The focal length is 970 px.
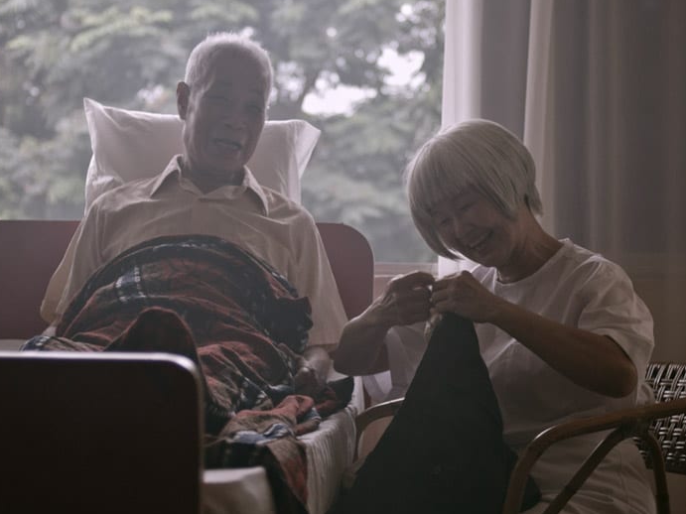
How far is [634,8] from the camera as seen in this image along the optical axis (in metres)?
2.75

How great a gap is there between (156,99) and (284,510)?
15.5 feet

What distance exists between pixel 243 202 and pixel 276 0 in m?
3.57

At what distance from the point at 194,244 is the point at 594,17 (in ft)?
4.55

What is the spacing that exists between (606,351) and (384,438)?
38cm

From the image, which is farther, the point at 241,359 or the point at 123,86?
the point at 123,86

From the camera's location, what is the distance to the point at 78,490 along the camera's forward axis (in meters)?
1.13

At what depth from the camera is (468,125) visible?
1.80 m

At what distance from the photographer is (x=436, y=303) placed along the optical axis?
167 cm

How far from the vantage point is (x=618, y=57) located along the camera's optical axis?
273 centimetres

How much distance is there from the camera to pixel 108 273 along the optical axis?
6.49 ft

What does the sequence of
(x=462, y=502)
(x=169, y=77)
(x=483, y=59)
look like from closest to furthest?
(x=462, y=502) < (x=483, y=59) < (x=169, y=77)

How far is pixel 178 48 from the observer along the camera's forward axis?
563cm

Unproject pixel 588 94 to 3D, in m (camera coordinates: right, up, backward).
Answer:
(0.67, 0.44, -2.73)

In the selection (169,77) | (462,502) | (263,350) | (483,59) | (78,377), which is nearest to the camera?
(78,377)

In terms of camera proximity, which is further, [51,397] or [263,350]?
[263,350]

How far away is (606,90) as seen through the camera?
2.73m

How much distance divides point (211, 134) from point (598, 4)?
3.86ft

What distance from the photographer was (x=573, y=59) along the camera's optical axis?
277 cm

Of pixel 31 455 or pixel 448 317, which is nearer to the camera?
pixel 31 455

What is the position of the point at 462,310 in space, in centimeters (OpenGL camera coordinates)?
(20, -9, -162)

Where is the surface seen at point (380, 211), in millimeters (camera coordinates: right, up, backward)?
(218, 262, -5697)

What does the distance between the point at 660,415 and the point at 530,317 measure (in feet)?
0.85
